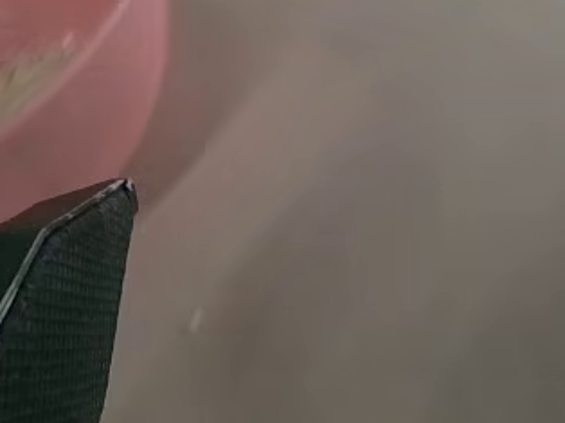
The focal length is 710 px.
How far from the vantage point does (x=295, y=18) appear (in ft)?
0.671

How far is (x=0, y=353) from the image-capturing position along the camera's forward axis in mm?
64

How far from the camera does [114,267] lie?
9.4 cm

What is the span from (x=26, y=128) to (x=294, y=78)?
3.18 inches

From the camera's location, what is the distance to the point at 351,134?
0.576 ft

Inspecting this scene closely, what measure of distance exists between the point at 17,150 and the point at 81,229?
0.192 ft

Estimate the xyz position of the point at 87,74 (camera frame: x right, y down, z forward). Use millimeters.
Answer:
(-37, -27, 136)

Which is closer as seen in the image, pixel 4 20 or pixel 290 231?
pixel 290 231

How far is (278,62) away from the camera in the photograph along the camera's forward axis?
196 millimetres

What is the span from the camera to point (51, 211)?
0.272 ft

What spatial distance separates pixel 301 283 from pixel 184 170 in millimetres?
49

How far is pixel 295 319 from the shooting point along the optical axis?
0.488 feet

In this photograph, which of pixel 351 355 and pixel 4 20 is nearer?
pixel 351 355

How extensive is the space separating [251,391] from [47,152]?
0.061 meters

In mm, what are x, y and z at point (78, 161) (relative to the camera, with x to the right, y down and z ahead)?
(-41, -11, 146)

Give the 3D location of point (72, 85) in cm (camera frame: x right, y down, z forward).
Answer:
(-4.0, -2.4, 13.4)

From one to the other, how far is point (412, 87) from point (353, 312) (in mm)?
64

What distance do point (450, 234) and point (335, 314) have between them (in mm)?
29

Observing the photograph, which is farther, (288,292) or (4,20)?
(4,20)

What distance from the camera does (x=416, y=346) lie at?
135 millimetres

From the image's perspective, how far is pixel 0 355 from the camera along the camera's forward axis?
6.4 cm
